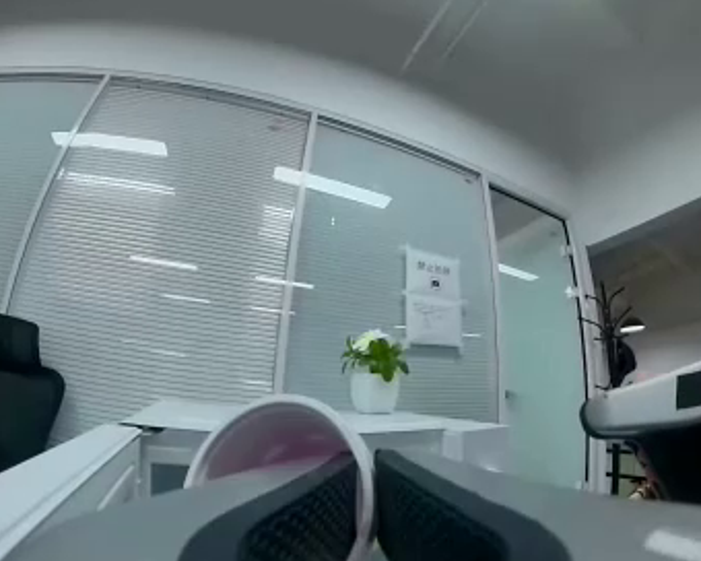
Question: Please tell me the depth of the spot at x=576, y=81 as seen from the camera. (in feet) Reply in plain English.
Answer: 6.4 ft, roughly.

Question: Is the spot at x=454, y=543 or is the cup at pixel x=277, y=444 the farther one from the camera? Reply in plain English.
Answer: I think the cup at pixel x=277, y=444.

Question: does the spot at x=246, y=227 exceed 6 ft in distance from the camera
(yes/no)
Answer: no

Question: Please estimate how far the cup at pixel x=277, y=444 lies from the spot at x=615, y=130. (in feet) Reply in plain English.
Answer: 10.6 ft or so.

Question: I'd like the distance from the camera to the spot at x=504, y=250. (in feet) Reply in plain English.
Answer: The depth is 6.1 ft.

Question: Camera distance of the spot at x=332, y=13? (in feet) Reply in plain English.
Answer: 5.8 ft, roughly.

Question: I'd like the distance from the camera to the spot at x=615, y=130. (in feet) Reply in plain English.
Answer: Its depth is about 6.5 ft.

Question: Give the depth of the spot at x=444, y=172 relative to the camera. (in feet) Reply in plain English.
Answer: The depth is 5.8 ft.

